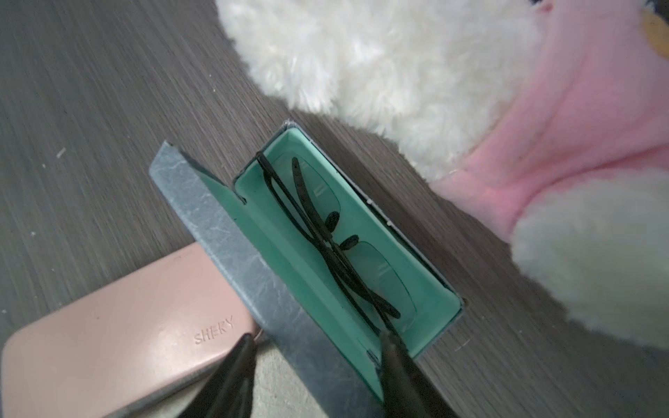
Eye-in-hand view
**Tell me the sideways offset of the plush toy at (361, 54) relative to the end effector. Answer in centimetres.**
1.2 cm to the right

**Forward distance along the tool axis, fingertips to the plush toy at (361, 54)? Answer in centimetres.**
roughly 2.8 cm

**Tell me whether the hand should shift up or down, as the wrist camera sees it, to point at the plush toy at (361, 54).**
up

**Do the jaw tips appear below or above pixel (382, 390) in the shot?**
above

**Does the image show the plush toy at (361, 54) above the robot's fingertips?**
yes

